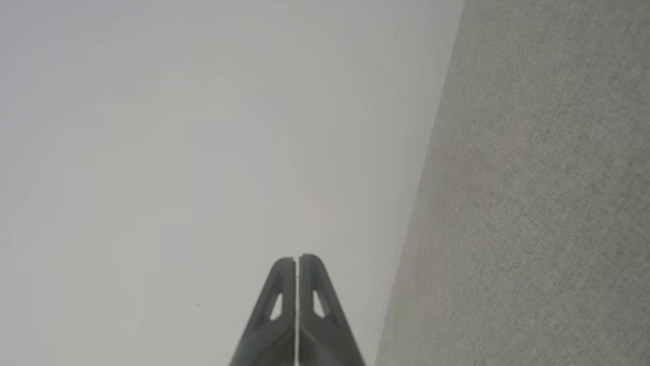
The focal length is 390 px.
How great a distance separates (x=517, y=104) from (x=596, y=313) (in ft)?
0.418

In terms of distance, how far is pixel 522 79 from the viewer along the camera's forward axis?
0.243 meters

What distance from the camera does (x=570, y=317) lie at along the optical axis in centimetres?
18.8

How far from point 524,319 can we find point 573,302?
0.040 metres

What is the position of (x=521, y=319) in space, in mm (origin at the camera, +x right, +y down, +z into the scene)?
(110, 77, 224)

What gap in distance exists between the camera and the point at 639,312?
0.153m

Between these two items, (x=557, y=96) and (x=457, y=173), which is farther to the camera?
(x=457, y=173)

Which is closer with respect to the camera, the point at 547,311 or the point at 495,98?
the point at 547,311

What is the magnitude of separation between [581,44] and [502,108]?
0.072 meters

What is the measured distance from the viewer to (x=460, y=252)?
0.315 m

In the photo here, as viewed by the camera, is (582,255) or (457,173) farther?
(457,173)

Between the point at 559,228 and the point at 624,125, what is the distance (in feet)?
0.187

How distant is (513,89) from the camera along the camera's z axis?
0.830ft

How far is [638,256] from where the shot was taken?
0.512 feet

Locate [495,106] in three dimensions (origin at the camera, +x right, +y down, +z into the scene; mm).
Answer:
(114, -51, 274)

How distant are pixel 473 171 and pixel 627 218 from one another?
0.141 m

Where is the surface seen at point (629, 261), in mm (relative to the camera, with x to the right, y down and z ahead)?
(120, 31, 159)

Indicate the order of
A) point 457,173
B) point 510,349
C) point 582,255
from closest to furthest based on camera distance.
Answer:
1. point 582,255
2. point 510,349
3. point 457,173

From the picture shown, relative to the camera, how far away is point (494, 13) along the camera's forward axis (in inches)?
11.50

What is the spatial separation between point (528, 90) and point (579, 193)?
7.6cm

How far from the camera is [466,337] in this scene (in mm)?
292

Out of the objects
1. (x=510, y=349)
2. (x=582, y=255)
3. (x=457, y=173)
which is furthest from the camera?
(x=457, y=173)

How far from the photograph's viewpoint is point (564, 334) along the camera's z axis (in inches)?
7.52
